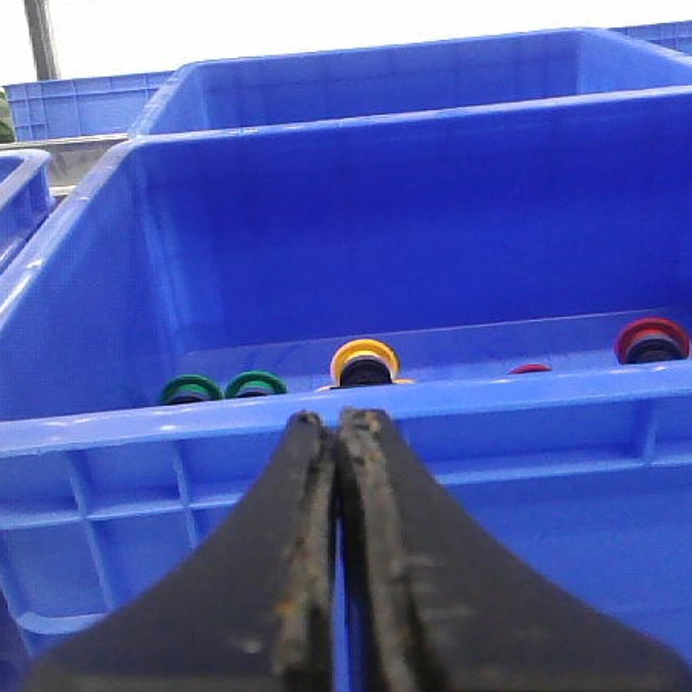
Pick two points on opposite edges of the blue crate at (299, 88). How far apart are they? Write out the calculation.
Actual span ~ 42.6 cm
Edge pixels: (152, 101), (675, 54)
Span in the image = sqrt((675 - 152)**2 + (101 - 54)**2) = 525 px
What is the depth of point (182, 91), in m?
0.689
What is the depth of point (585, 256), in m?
0.529
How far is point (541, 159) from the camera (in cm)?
49.6
